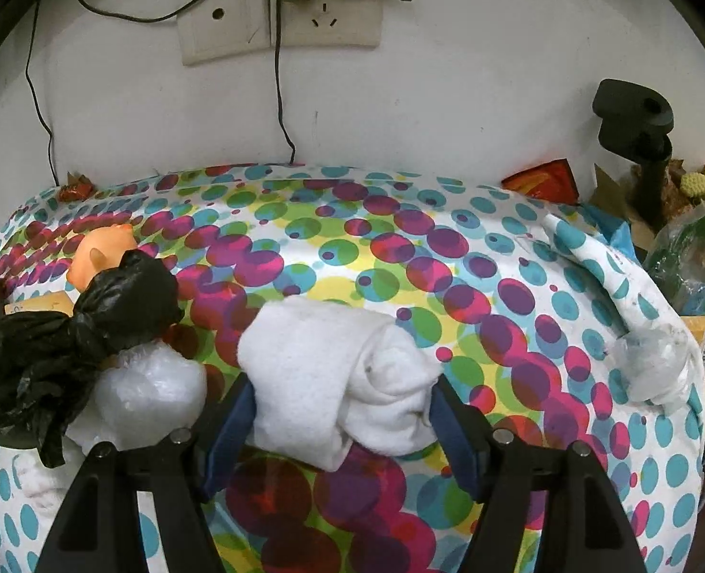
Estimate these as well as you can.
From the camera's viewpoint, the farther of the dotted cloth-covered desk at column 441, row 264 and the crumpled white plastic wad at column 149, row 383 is the dotted cloth-covered desk.
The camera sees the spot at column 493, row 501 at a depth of 0.05 metres.
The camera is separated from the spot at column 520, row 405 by 0.12 metres.
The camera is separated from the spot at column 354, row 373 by 0.09 metres.
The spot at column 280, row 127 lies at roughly 0.23 metres from the camera.
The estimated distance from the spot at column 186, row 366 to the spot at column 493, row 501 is 0.12 metres.
